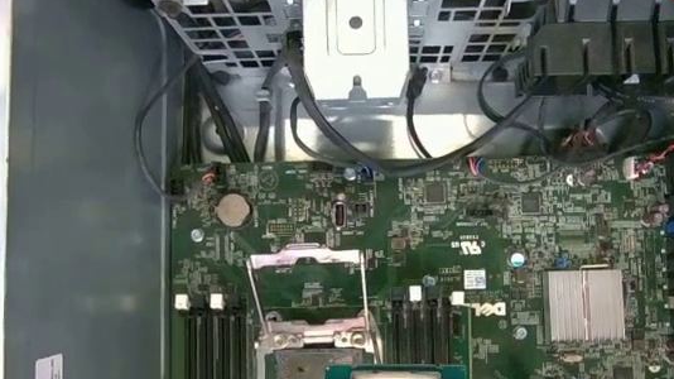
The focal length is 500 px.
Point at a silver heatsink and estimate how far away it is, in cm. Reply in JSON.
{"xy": [583, 300], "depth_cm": 29.3}
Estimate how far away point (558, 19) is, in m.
0.235
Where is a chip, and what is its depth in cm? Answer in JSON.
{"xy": [530, 200], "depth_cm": 30.6}
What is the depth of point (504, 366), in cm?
29.9
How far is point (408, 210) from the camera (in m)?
0.306
